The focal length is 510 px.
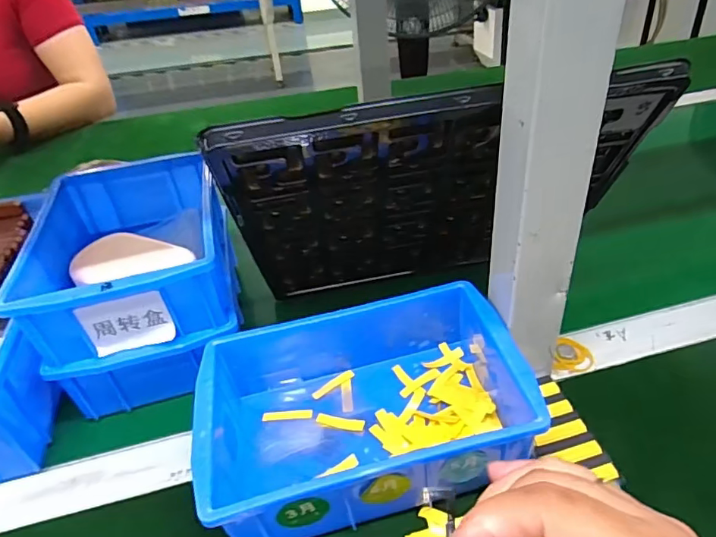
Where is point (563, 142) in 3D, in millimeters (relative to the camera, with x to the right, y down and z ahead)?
(109, -66, 262)

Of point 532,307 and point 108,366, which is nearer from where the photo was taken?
point 532,307

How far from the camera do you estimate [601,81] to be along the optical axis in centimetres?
24.5

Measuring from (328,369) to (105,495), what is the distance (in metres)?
0.166

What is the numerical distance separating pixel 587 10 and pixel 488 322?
0.191m

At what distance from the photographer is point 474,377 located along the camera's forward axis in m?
0.371

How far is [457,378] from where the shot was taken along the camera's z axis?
14.67 inches

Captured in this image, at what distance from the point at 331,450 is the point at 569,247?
205 millimetres

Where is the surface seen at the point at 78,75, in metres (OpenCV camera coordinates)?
(-0.494, -0.343, 0.949)

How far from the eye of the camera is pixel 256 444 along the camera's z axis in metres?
0.354

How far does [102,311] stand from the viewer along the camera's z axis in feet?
1.152

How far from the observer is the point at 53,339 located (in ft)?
1.154

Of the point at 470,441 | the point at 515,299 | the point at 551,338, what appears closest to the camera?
the point at 470,441

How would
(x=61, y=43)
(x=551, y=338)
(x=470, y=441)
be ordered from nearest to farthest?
(x=470, y=441), (x=551, y=338), (x=61, y=43)

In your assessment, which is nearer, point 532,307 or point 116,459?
point 532,307

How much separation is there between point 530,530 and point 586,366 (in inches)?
10.11

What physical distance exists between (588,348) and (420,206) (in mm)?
176

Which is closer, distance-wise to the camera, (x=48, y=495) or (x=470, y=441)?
(x=470, y=441)

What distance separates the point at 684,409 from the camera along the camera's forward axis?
1.122 feet

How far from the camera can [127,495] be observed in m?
0.348

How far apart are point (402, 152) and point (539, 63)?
0.341 feet

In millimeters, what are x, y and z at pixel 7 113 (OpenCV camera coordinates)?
(-541, -241, 838)

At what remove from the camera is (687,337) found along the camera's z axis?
391 millimetres
